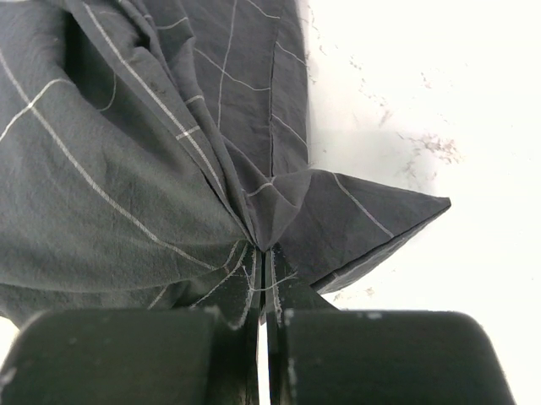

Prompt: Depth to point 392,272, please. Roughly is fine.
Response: approx. 28 centimetres

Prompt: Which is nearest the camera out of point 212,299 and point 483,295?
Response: point 212,299

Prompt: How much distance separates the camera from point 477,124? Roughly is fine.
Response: approx. 28 centimetres

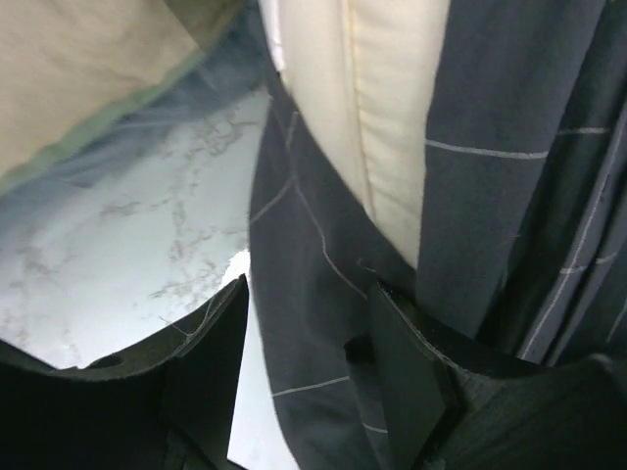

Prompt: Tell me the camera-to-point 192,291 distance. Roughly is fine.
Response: approx. 34 centimetres

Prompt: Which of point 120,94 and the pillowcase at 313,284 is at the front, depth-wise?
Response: the pillowcase at 313,284

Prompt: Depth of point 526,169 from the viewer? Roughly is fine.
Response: approx. 11 centimetres

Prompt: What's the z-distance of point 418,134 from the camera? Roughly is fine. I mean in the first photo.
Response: approx. 30 centimetres

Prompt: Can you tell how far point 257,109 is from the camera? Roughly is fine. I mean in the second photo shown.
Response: approx. 35 centimetres

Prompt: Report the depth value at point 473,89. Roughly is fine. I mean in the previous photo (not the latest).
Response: approx. 28 centimetres

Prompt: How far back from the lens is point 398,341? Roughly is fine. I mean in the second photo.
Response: approx. 10 centimetres

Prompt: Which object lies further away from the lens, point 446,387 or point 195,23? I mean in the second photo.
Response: point 195,23

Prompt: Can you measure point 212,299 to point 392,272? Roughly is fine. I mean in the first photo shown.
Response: approx. 24 centimetres

